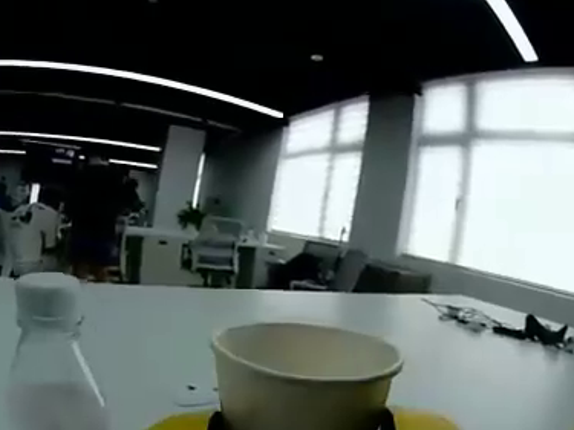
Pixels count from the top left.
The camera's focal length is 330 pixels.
camera range to the surface at <241, 215>: 18.0 feet
the surface at <43, 182> distance from lens: 7.5 feet
Euclidean the surface at <43, 182>–the surface at <248, 374>: 10.2 feet
distance from camera to the surface at <159, 213>: 17.5 feet
